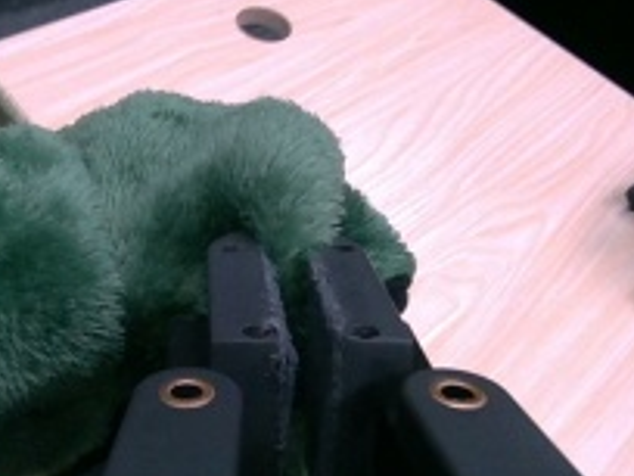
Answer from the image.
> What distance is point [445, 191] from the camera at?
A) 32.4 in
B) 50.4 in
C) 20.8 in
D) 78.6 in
C
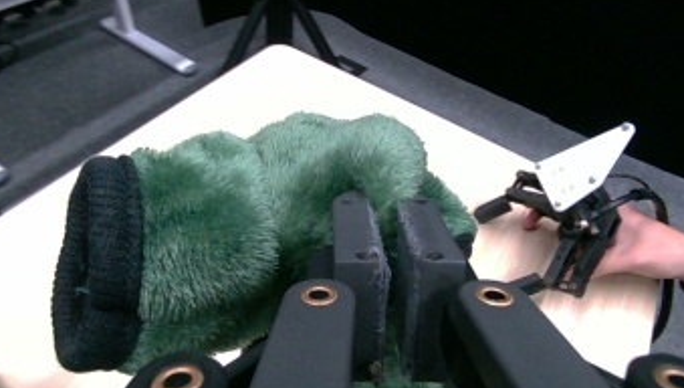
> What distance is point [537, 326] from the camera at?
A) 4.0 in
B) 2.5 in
B
